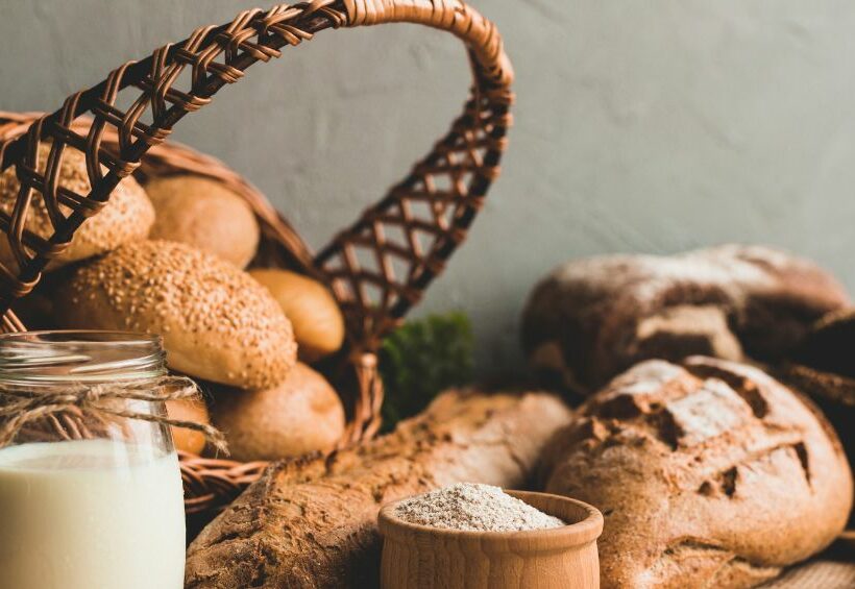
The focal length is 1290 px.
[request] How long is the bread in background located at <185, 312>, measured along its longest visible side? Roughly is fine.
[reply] 13 cm
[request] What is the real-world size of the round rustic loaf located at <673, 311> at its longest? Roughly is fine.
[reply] 24 cm
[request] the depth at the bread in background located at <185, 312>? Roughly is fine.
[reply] 69 cm
